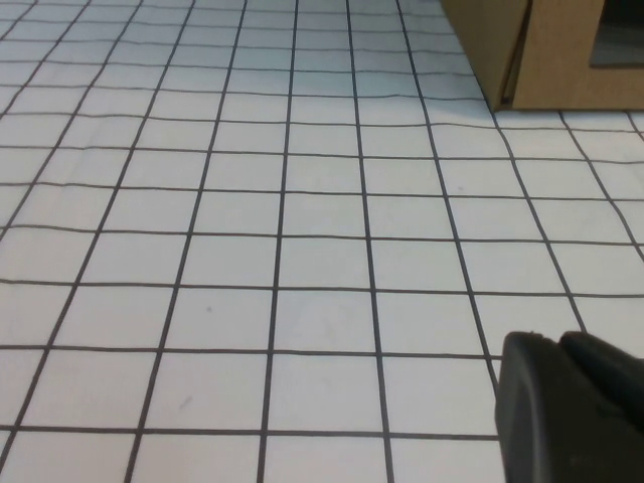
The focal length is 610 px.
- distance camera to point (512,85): 41.0 centimetres
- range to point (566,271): 31.0 centimetres
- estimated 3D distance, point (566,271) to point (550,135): 13.2 centimetres
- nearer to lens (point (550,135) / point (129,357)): Point (129,357)
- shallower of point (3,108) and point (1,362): Point (1,362)
